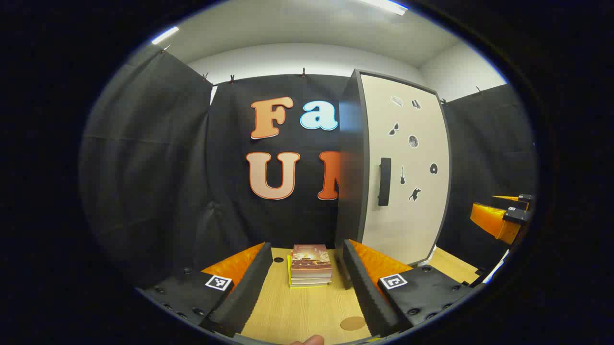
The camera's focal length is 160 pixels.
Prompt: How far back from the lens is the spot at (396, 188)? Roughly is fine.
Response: I'd say 394 millimeters.

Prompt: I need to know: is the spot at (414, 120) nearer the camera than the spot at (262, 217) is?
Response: Yes

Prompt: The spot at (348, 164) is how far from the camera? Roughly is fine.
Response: About 584 millimeters from the camera.

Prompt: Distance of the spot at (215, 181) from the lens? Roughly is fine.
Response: That's 865 millimeters.

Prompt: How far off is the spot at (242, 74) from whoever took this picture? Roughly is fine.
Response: It's about 888 millimeters away.

